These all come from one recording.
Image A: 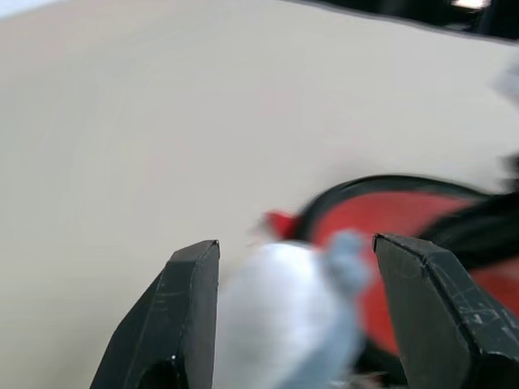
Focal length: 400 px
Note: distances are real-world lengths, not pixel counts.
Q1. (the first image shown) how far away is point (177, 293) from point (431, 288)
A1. roughly 1.8in

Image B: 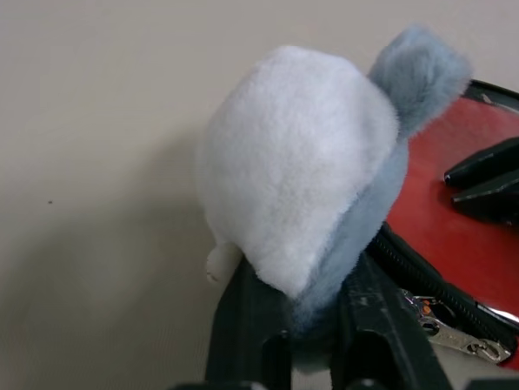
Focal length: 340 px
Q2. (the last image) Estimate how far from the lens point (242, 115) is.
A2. Close to 2.8in.

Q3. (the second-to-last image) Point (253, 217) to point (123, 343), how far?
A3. The distance is about 8.0in.

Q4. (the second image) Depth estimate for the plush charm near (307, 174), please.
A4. Depth: 2.5in.

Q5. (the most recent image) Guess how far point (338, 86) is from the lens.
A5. About 2.8in.

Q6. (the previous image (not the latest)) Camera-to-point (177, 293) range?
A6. Estimated at 2.8in.

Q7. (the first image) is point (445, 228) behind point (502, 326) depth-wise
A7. yes

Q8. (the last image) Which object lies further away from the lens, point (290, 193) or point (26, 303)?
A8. Looks like point (26, 303).

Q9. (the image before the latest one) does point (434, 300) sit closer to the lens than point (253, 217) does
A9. yes

